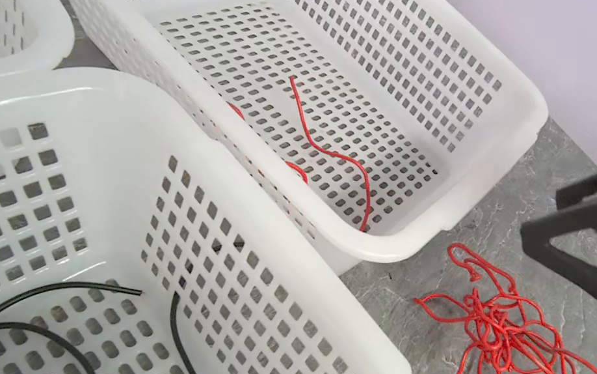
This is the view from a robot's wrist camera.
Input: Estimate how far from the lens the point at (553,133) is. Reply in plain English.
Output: From the look of it, the point at (553,133) is 20.6 inches from the camera.
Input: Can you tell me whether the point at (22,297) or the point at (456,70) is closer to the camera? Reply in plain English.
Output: When the point at (22,297) and the point at (456,70) are compared by distance to the camera, the closer is the point at (22,297).
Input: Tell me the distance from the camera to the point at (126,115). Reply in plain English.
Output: In this image, the depth of the point at (126,115) is roughly 9.5 inches.
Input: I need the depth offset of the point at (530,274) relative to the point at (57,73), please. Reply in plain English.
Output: In this image, the point at (530,274) is behind the point at (57,73) by roughly 5.3 inches.
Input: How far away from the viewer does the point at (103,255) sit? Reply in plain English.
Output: From the lens, the point at (103,255) is about 11.2 inches away.
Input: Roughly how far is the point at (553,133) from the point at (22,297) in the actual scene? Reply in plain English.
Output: As the crow flies, the point at (553,133) to the point at (22,297) is 21.7 inches.
